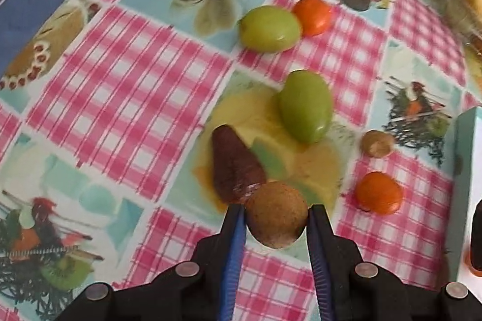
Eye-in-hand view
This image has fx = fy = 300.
The small round tan fruit at (277, 213) to the orange at (378, 193), how far (mm)? Number only.
118
Find the true width of the small round tan fruit at (277, 213). Report lengths in mm. Number only.
24
Depth to the small round tan fruit at (277, 213), please. Report lengths in mm. Number only.
109
